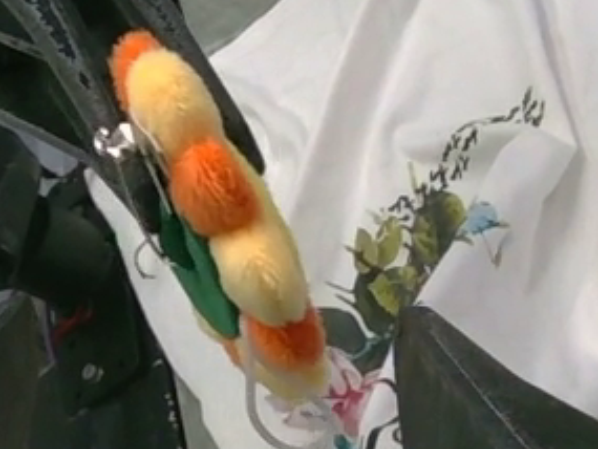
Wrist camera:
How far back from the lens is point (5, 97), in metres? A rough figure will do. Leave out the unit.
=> 0.19
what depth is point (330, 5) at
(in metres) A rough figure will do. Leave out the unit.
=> 0.59
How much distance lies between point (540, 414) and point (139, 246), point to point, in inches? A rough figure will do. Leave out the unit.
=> 21
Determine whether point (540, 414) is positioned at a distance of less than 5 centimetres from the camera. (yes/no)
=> No.
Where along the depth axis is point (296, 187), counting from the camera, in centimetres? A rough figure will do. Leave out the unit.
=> 52
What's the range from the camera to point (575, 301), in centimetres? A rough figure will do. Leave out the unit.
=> 39
